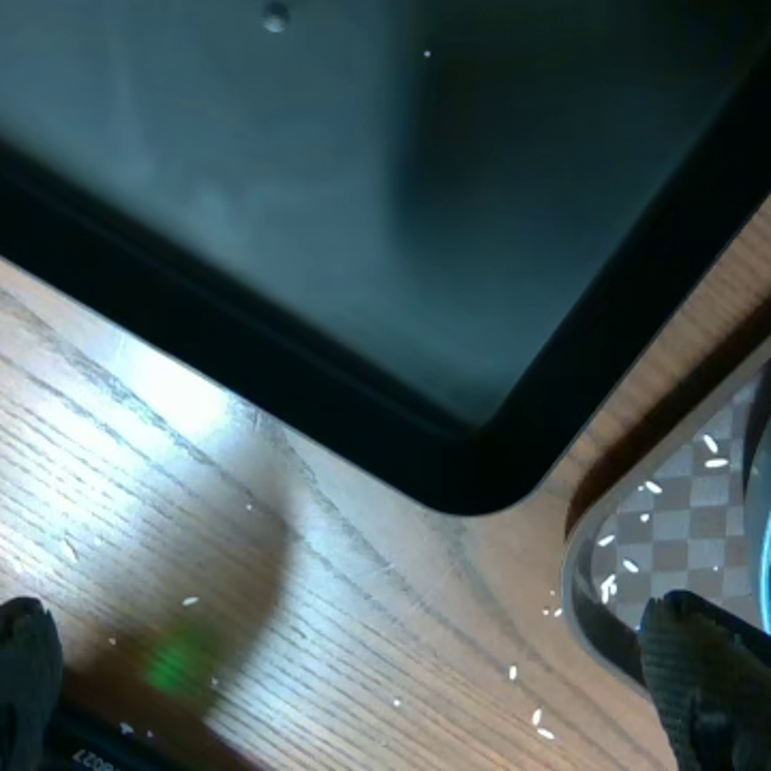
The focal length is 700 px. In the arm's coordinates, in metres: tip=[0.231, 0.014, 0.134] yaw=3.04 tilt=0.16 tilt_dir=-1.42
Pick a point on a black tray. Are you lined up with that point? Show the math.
Black tray: at (397, 202)
Spot straight below the gripper: (358, 360)
Offset right in the image ≈ 0.011 m
Offset up in the image ≈ 0.051 m
Image right, in the arm's axes = (cos(yaw), sin(yaw)) = (cos(3.04), sin(3.04)) = (-0.995, 0.101)
Image up, in the arm's axes = (-sin(yaw), cos(yaw)) = (-0.101, -0.995)
Move = offset right × image right + offset up × image up = 0.011 × (-0.995, 0.101) + 0.051 × (-0.101, -0.995) = (-0.016, -0.050) m
Target = tip + move = (0.231, 0.014) + (-0.016, -0.050) = (0.215, -0.036) m
Distance to move = √((-0.016)² + (-0.050)²) = 0.052 m
Lined up (within 0.02 m)? 0.052 ≥ 0.02, so no
